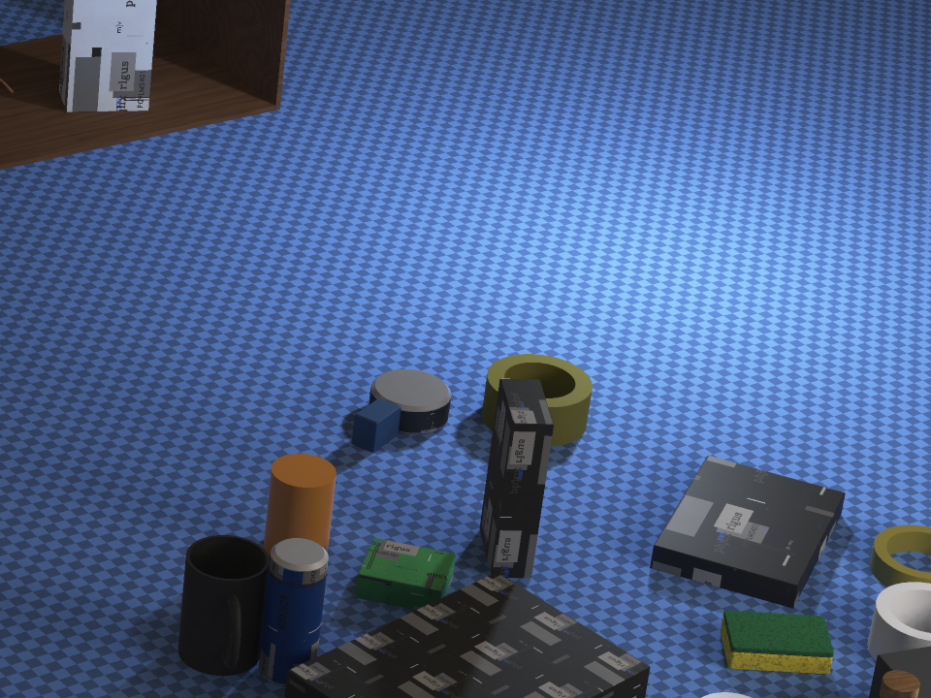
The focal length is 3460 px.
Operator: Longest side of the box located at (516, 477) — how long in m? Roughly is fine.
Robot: It measures roughly 0.2 metres.
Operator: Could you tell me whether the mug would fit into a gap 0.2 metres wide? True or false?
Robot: true
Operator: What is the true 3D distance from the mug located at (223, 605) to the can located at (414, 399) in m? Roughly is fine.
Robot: roughly 0.5 metres
